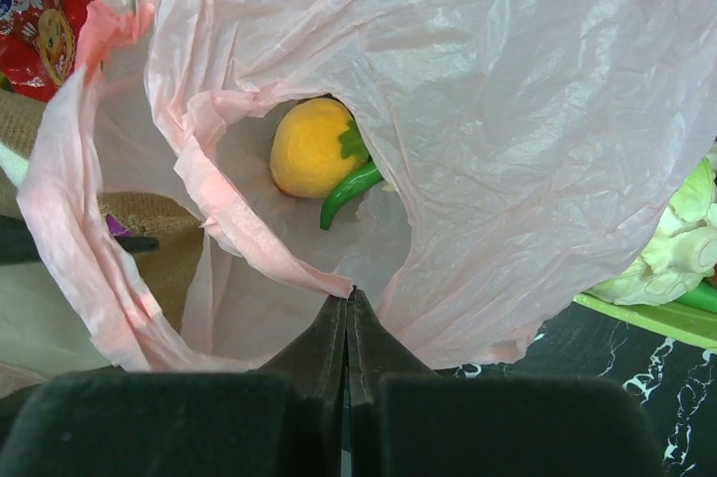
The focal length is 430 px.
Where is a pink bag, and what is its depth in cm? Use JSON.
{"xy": [537, 108], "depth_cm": 17.9}
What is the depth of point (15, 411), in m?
0.150
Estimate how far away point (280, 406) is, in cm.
3.6
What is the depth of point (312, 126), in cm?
31.5
